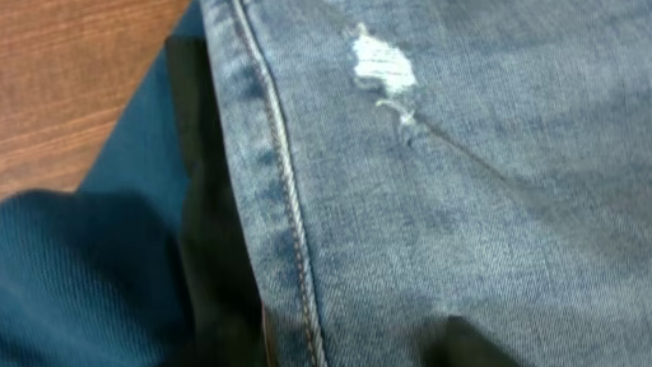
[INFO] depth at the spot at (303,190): 11 cm.
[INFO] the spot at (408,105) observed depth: 12 cm.
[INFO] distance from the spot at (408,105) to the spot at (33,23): 16 cm.
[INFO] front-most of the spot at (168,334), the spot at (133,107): The spot at (168,334).
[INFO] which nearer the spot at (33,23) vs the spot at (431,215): The spot at (431,215).
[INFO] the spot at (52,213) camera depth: 12 cm.
